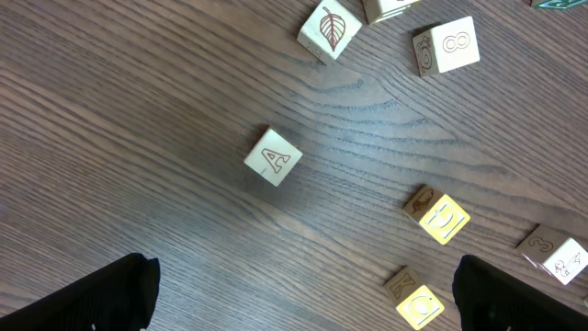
<question>I want to know how far the spot at pixel (279, 296) is from the camera. (in mm) Number only.</question>
<answer>259</answer>
<question>ok so the spot at pixel (164, 23) and the spot at pixel (209, 291), which one is further away from the camera in this shot</question>
<answer>spot at pixel (209, 291)</answer>
<question>dist the spot at pixel (400, 110) to the spot at pixel (164, 23) (mm)? Number only.</question>
<answer>189</answer>
<question>At what distance from the camera does the spot at pixel (98, 183) appear (mm)? Number only.</question>
<answer>232</answer>
<question>If you measured straight from the spot at pixel (402, 54) to the spot at pixel (279, 296) with a ruler, what would you get (mm)? Number only.</question>
<answer>224</answer>
<question>Give me the range from the camera to the spot at pixel (402, 54). (in mm) Number only.</question>
<answer>229</answer>
